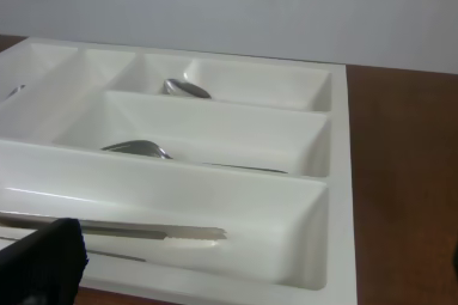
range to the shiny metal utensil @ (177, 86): 0.50 meters
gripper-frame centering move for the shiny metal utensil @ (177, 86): Left by 0.12 meters and down by 0.13 meters
